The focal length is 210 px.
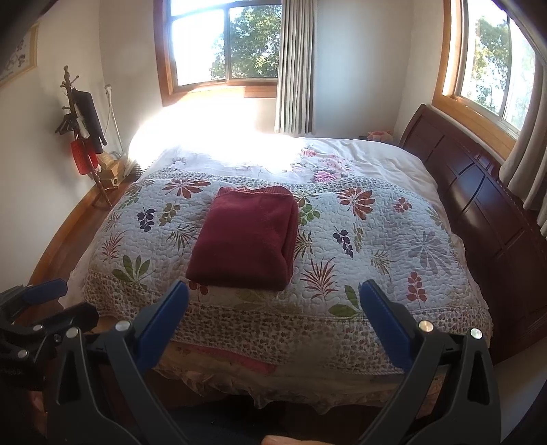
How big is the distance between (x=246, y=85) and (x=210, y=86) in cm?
42.9

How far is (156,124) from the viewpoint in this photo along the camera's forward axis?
208.9 centimetres

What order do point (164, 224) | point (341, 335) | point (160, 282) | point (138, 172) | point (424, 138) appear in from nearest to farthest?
1. point (341, 335)
2. point (160, 282)
3. point (164, 224)
4. point (424, 138)
5. point (138, 172)

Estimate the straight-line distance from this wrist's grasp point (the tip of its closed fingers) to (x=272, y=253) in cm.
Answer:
29.0

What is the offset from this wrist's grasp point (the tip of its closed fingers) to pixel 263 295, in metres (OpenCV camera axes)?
(-0.024, 0.115, 0.294)

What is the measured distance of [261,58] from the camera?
1673 mm

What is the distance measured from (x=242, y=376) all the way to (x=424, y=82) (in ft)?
7.519

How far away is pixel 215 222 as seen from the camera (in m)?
0.494

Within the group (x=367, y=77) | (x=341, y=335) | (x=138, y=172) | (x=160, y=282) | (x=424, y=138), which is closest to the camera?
(x=341, y=335)

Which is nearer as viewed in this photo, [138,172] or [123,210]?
[123,210]

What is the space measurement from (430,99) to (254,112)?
172.8cm

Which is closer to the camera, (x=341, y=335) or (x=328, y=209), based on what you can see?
(x=341, y=335)

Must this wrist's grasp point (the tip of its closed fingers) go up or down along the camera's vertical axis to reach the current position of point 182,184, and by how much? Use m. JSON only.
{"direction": "up", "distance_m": 0.175}

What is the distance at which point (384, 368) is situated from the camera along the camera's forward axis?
374 millimetres

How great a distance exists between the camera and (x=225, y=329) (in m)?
0.453

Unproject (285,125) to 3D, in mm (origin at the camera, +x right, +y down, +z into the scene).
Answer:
(110, -989, 1941)

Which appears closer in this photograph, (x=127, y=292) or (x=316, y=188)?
(x=127, y=292)

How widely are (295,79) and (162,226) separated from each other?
69.74 inches

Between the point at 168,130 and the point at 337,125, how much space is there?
1.956 meters

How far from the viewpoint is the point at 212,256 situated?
1.425 feet

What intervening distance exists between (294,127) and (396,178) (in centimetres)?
126.3

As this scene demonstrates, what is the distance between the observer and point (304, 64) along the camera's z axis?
1.472 meters

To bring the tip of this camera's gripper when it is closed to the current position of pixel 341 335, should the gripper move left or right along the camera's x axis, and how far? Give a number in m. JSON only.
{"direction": "right", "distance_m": 0.146}

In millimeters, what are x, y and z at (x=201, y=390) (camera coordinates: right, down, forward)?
(-295, 669, 601)

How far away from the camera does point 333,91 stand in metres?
1.692

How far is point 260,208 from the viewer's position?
507 mm

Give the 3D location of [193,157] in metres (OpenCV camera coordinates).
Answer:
(-0.579, -0.468, 1.362)
